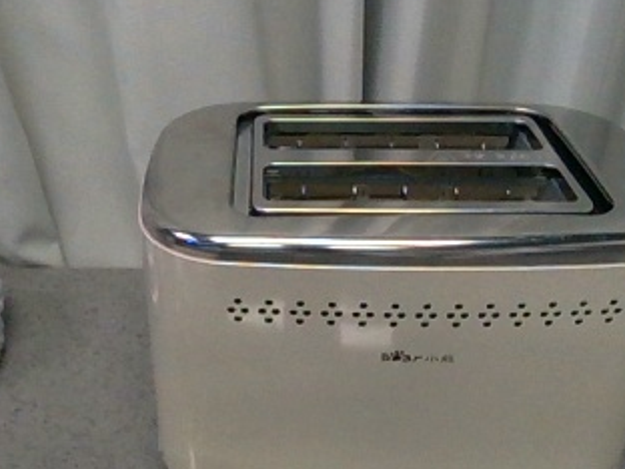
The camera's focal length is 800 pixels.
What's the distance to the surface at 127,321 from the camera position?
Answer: 56.7 centimetres
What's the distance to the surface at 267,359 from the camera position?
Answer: 35.7 centimetres
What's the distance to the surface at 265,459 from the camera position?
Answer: 39.1 centimetres
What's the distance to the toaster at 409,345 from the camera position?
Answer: 35.3 centimetres
